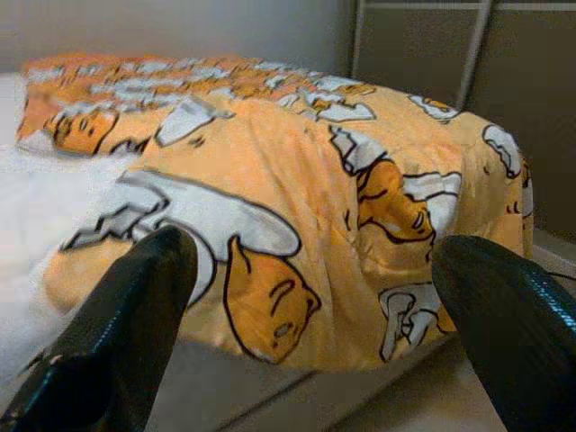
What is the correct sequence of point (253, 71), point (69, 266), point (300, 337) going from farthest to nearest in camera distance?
1. point (253, 71)
2. point (300, 337)
3. point (69, 266)

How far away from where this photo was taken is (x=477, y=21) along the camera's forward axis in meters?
1.24

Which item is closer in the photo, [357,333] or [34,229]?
[34,229]

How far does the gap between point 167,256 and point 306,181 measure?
1.365 feet

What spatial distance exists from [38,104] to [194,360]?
26.58 inches

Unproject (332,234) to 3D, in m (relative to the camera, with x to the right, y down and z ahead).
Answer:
(0.058, 0.029, 0.476)

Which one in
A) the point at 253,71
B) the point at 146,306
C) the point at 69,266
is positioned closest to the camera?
the point at 146,306

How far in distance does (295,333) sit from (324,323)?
4.7 cm

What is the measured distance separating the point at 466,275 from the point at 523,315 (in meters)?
0.02

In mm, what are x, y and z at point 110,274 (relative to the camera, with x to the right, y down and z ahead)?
(-35, 12, 71)

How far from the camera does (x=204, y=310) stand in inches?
15.63

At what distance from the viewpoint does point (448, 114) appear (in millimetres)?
747

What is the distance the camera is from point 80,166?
541 mm

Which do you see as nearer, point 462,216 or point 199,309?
point 199,309

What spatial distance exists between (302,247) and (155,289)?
37.7 centimetres

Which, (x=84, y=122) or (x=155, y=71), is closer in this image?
(x=84, y=122)

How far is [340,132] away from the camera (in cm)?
53.2

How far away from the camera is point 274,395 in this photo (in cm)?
54.3

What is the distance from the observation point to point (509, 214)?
0.71 m

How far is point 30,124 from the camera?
2.176ft

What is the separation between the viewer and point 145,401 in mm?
70

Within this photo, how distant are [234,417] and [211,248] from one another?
270 millimetres

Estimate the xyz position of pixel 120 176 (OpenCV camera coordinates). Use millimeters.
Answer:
(-211, -44, 458)
